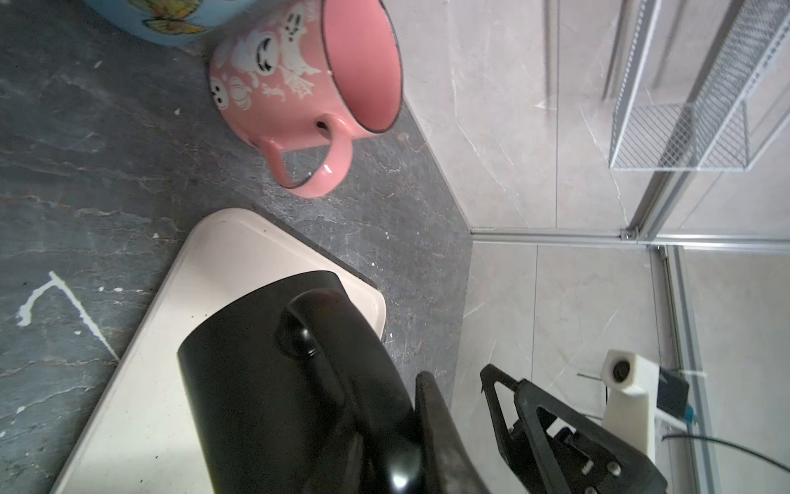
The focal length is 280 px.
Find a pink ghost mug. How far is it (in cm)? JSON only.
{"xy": [305, 79], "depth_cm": 15.7}
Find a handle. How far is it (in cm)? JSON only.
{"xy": [317, 186], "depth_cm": 16.8}
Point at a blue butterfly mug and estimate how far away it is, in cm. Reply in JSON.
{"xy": [171, 23], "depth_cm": 15.2}
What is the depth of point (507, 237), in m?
0.849
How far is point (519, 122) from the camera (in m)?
0.495
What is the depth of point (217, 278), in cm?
20.8
